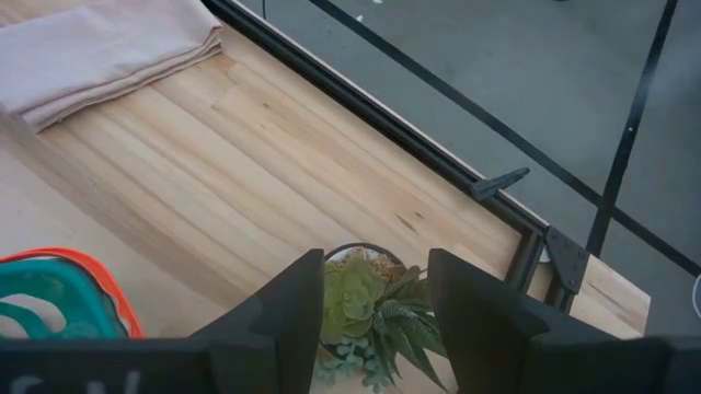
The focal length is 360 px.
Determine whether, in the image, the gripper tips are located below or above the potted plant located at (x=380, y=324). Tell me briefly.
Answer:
In the image, the gripper tips are above the potted plant located at (x=380, y=324).
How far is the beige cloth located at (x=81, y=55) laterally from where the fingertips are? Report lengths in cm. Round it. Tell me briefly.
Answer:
Just about 30cm left.
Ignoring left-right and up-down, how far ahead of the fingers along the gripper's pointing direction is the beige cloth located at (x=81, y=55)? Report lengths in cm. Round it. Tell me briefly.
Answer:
Around 31cm forward.
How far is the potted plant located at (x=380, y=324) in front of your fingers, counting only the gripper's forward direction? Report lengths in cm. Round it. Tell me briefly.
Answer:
About 13cm.
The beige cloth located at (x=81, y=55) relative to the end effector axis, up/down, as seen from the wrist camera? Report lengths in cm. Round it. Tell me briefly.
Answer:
That's 7cm up, gripper frame.
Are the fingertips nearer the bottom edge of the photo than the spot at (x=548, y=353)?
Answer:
No.
